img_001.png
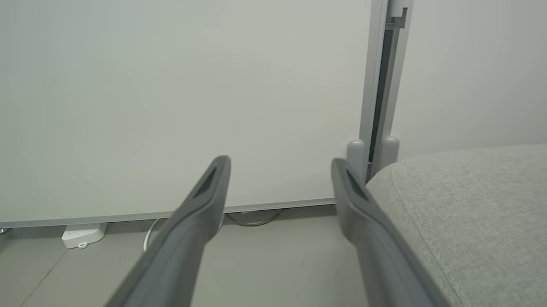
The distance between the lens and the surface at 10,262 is 64 cm.
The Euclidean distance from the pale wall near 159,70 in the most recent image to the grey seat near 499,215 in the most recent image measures 53 cm.
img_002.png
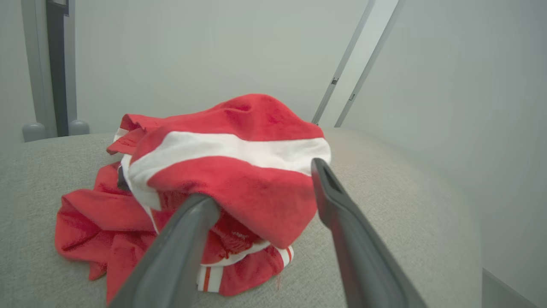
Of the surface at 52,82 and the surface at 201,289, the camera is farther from the surface at 52,82.
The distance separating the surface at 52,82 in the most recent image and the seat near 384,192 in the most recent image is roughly 71 cm.
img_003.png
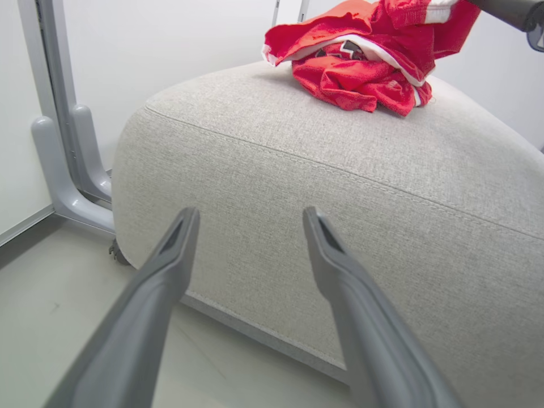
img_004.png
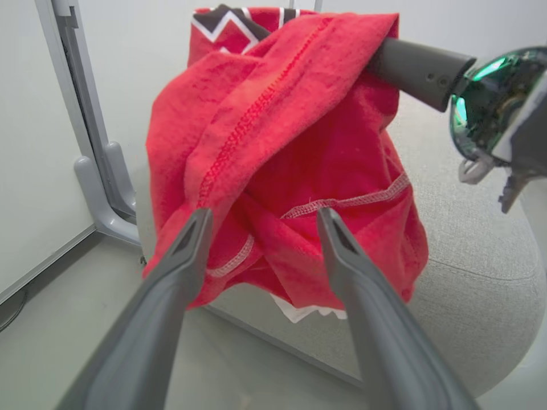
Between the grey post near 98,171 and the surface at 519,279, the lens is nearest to the surface at 519,279.
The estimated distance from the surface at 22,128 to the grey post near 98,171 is 18 cm.
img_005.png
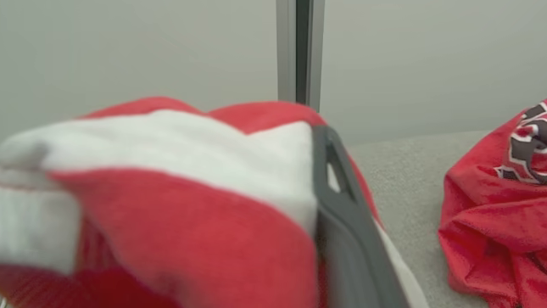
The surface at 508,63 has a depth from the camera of 73 cm.
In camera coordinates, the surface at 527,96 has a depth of 78 cm.
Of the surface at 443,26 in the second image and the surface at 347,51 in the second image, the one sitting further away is the surface at 347,51 in the second image.
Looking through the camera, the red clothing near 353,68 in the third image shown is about 30 cm away.
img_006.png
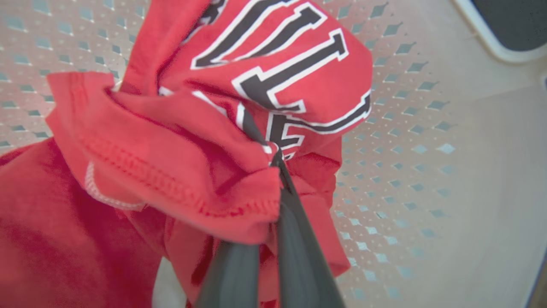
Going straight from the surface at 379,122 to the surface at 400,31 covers 6 cm.
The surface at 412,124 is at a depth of 12 cm.
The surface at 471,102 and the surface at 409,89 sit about 3 cm from each other.
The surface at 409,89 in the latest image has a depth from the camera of 12 cm.
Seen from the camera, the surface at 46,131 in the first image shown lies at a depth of 53 cm.
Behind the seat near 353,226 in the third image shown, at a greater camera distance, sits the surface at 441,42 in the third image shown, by 7 cm.
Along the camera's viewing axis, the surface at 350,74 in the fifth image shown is 68 cm out.
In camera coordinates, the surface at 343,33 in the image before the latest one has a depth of 64 cm.
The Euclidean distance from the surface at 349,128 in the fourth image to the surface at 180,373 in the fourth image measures 51 cm.
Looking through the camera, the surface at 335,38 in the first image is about 46 cm away.
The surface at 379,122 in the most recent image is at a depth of 14 cm.
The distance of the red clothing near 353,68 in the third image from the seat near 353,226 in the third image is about 18 cm.
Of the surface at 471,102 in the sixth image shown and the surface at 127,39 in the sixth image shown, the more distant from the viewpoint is the surface at 127,39 in the sixth image shown.
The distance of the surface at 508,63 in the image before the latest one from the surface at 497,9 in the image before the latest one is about 12 cm.
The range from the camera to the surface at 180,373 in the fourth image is 48 cm.
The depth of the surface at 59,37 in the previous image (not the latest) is 56 cm.
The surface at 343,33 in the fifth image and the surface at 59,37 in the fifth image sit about 40 cm from each other.
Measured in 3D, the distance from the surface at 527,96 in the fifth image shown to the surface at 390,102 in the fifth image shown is 30 cm.
